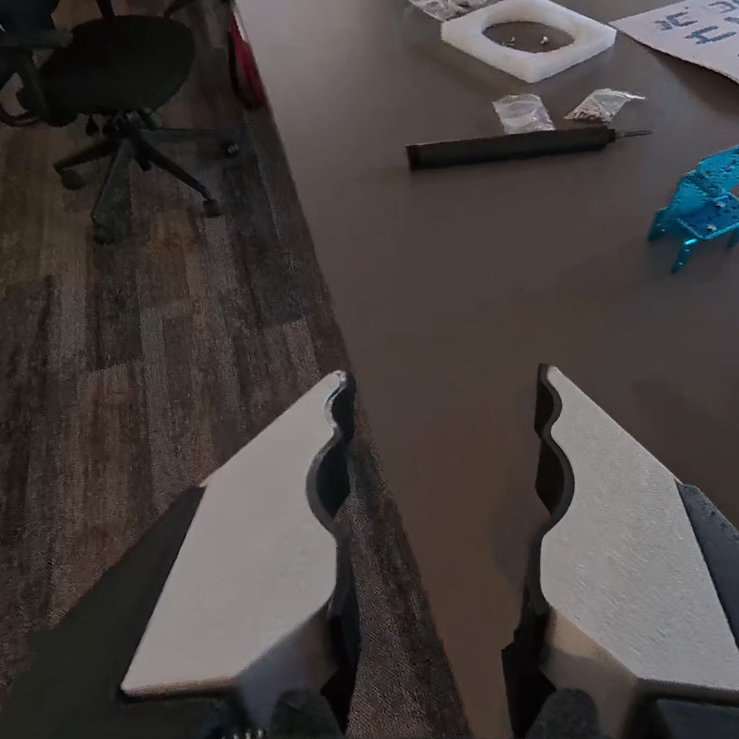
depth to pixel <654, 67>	468 mm
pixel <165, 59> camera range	1939 mm
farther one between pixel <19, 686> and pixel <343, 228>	pixel <343, 228>
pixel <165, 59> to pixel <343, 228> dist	1914 mm
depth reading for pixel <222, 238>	2095 mm
